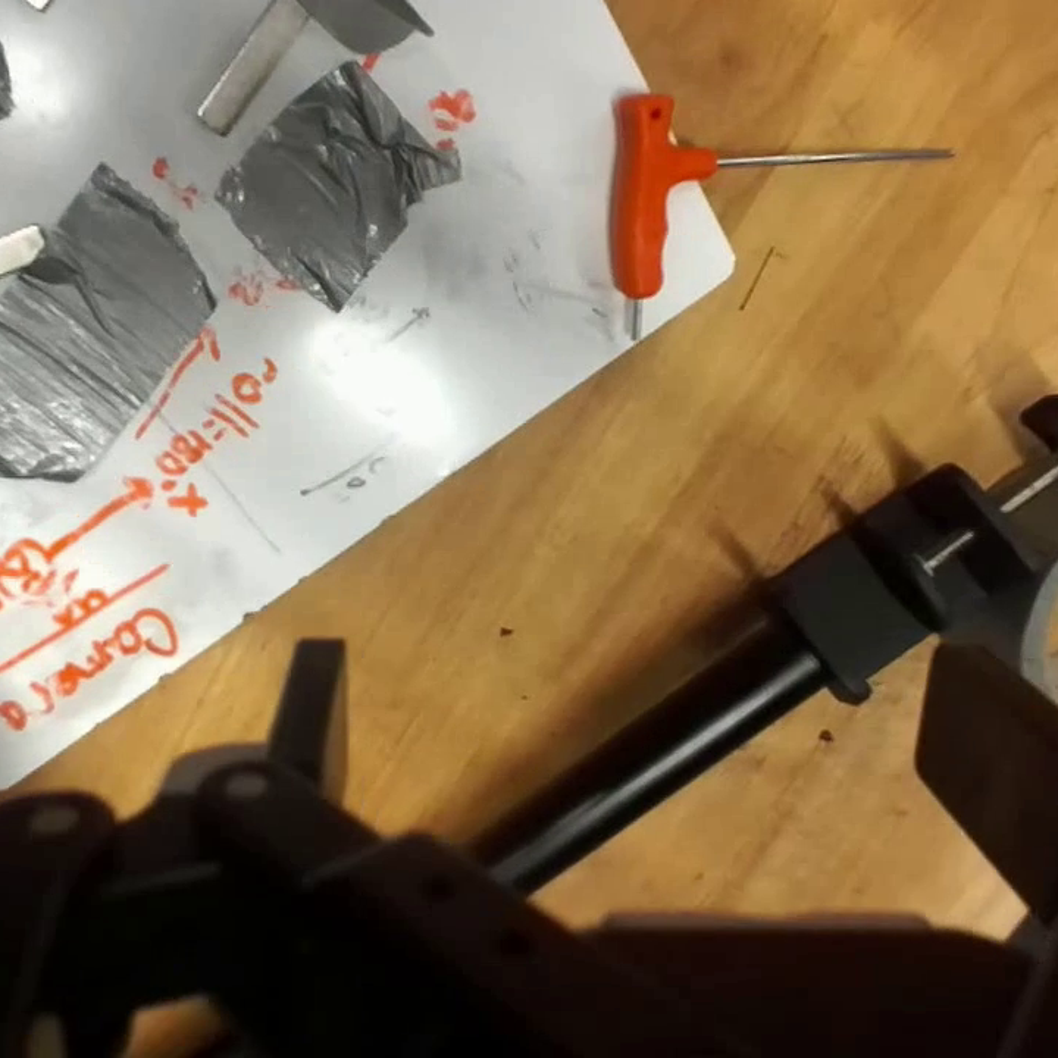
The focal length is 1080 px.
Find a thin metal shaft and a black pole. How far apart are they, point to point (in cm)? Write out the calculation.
Thin metal shaft: at (826, 156), depth ≈ 34.5 cm
Black pole: at (761, 678), depth ≈ 36.9 cm
Gap across the image ≈ 17.1 cm
Depth gap = 36.9 − 34.5 = 2.4 cm
Total distance = √(gap across the image² + depth gap²) = √(17.1² + 2.4²) = 17.3 cm
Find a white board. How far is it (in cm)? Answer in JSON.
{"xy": [396, 384], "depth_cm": 34.0}
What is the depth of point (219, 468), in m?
0.338
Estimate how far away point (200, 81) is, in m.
0.299
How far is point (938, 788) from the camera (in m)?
0.156
